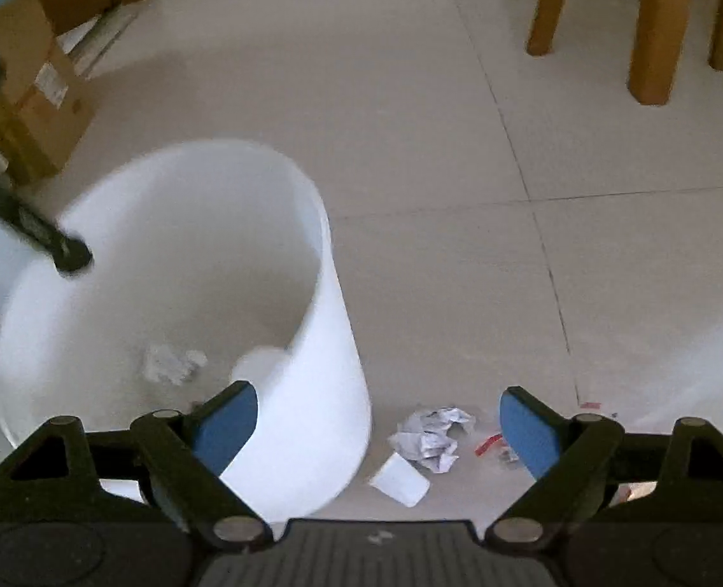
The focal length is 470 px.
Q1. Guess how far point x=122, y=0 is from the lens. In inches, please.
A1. 54 in

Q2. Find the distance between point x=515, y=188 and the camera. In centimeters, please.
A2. 61 cm

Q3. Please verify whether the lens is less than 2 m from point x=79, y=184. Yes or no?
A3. Yes

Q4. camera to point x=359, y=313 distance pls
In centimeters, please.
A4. 55 cm

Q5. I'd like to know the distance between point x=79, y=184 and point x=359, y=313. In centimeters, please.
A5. 68 cm

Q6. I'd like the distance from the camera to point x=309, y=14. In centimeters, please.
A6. 104 cm

